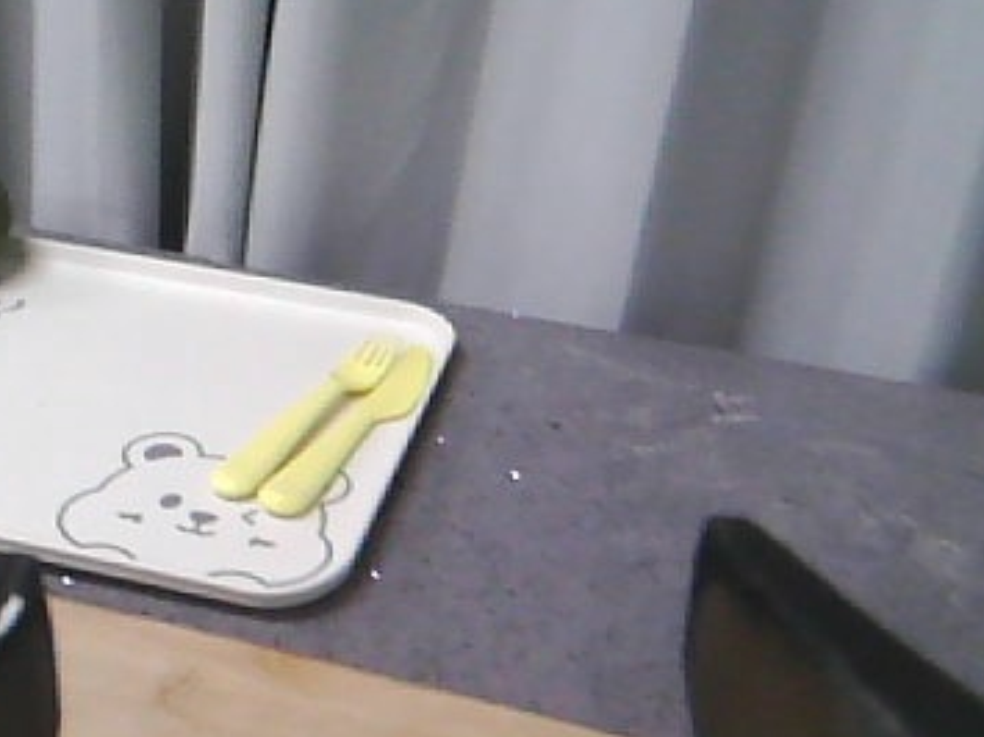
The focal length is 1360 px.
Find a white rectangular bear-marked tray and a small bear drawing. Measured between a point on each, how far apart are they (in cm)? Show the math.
White rectangular bear-marked tray: pixel (51, 408), depth ≈ 64.0 cm
Small bear drawing: pixel (156, 516), depth ≈ 56.7 cm
Gap in the image plane ≈ 7.1 cm
Depth gap = 64.0 − 56.7 = 7.3 cm
Straight-line distance = √(gap in the image plane² + depth gap²) = √(7.1² + 7.3²) = 10.2 cm
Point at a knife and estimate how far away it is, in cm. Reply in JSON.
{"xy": [303, 477], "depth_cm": 59.2}
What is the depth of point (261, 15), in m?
0.75
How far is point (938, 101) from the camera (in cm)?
69.7
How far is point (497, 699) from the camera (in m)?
0.48
